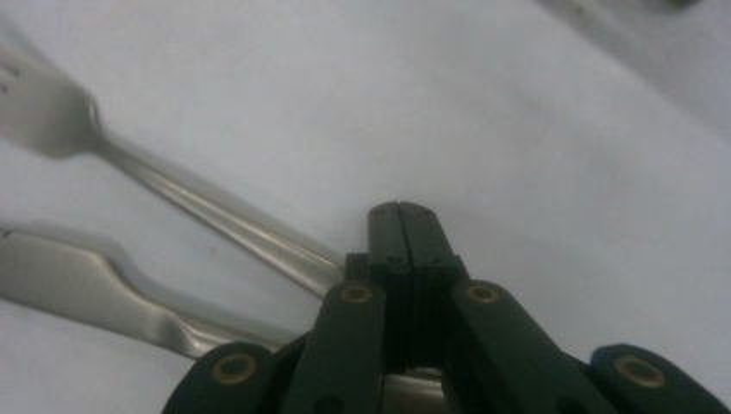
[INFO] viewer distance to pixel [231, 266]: 4.4 in.
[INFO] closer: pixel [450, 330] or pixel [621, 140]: Pixel [450, 330].
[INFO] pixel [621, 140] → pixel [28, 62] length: 7.2 in.
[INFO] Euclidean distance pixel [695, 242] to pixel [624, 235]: 0.9 in.
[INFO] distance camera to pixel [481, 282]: 2.9 in.
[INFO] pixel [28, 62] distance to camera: 4.4 in.
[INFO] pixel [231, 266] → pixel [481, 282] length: 2.9 in.
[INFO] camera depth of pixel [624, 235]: 4.5 in.
